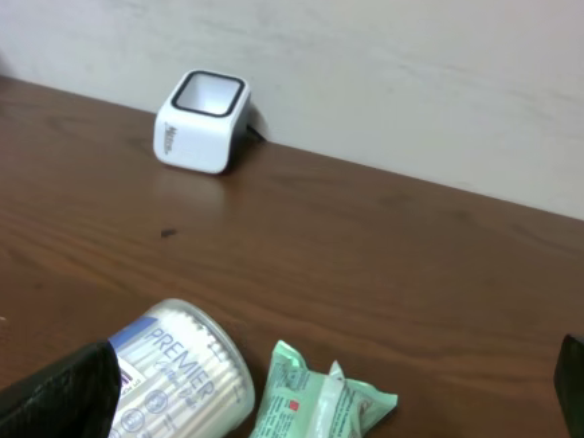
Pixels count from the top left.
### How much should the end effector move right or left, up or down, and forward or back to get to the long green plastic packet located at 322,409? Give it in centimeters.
About 0.4 centimetres left, 12.3 centimetres down and 10.1 centimetres forward.

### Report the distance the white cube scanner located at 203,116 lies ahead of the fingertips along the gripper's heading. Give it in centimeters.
41.8 centimetres.

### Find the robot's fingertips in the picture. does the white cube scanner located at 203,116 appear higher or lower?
The white cube scanner located at 203,116 is higher in the picture.

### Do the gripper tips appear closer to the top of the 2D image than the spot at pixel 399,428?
Yes.

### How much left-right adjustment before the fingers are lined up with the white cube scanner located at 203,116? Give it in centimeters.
Close to 14.4 centimetres left.

